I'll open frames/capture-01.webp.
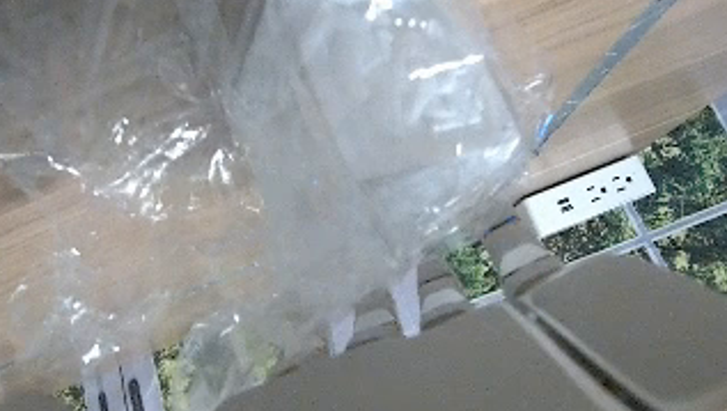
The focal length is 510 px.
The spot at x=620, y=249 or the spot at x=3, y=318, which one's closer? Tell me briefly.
the spot at x=3, y=318

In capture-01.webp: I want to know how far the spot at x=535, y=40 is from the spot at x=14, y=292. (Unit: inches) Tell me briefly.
approx 10.7 inches

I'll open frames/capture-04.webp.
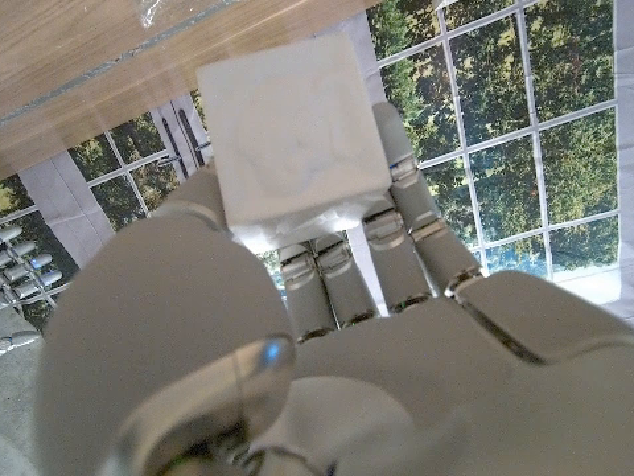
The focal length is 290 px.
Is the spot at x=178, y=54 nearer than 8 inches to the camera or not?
no

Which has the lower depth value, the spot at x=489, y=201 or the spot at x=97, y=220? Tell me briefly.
The spot at x=489, y=201, I think.

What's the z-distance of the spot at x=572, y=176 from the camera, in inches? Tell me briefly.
Somewhere near 22.7 inches.

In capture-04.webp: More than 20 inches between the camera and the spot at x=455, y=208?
yes

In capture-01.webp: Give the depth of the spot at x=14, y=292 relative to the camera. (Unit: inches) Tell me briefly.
It's roughly 9.4 inches from the lens.

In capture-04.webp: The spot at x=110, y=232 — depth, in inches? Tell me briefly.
About 29.5 inches.

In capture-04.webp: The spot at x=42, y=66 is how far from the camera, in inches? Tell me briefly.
Close to 12.5 inches.

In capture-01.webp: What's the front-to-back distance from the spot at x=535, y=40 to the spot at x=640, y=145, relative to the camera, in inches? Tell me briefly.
The gap is 15.4 inches.

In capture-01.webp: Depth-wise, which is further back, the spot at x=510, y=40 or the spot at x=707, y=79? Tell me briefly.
The spot at x=707, y=79 sits farther back.

